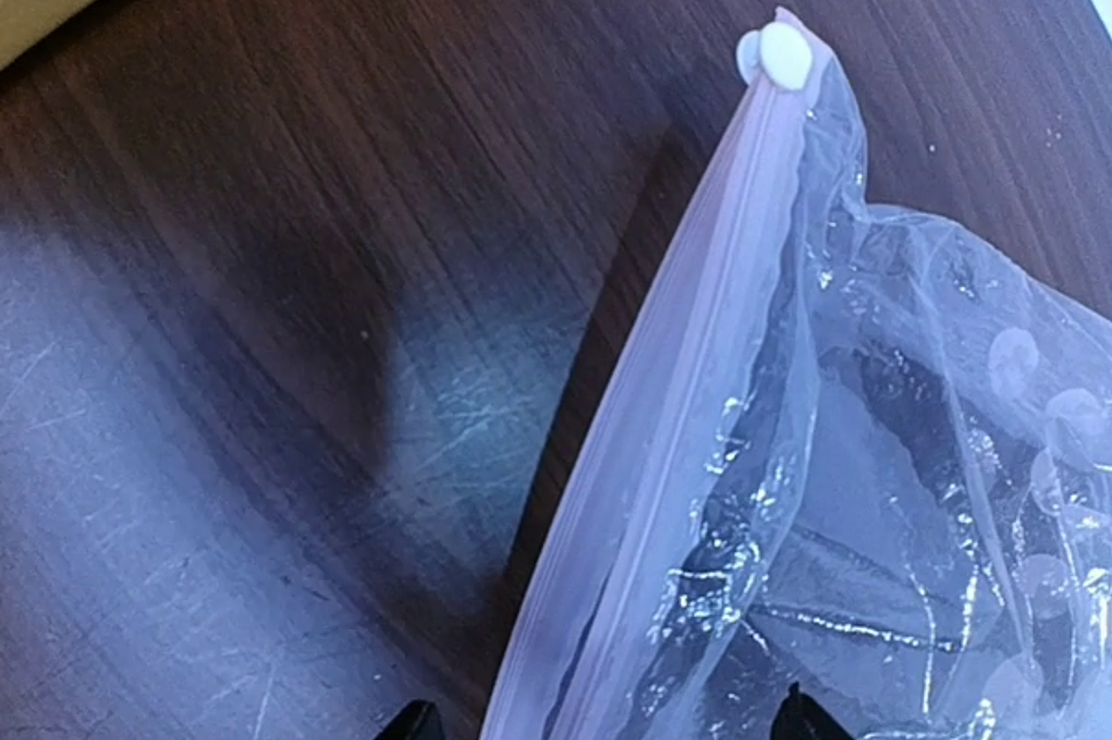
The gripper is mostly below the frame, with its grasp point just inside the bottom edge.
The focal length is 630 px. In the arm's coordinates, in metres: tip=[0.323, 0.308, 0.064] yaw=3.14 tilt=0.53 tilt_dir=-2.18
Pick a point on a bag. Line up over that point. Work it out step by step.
Bag: at (877, 472)
Going straight down, the gripper lands at: (540, 635)
Error right in the picture ~ 0.101 m
Error up in the picture ~ 0.033 m
Picture right, in the arm's axes = (cos(yaw), sin(yaw)) = (cos(3.14), sin(3.14)) = (-1.000, 0.002)
Picture up, in the arm's axes = (-sin(yaw), cos(yaw)) = (-0.002, -1.000)
Move = error right * picture right + error up * picture up = 0.101 * (-1.000, 0.002) + 0.033 * (-0.002, -1.000) = (-0.101, -0.033) m
Target = tip + move = (0.323, 0.308) + (-0.101, -0.033) = (0.222, 0.275) m
Distance to move = sqrt((-0.101)**2 + (-0.033)**2) = 0.106 m
Lined up before moving (within 0.02 m)? 0.106 >= 0.02, so no
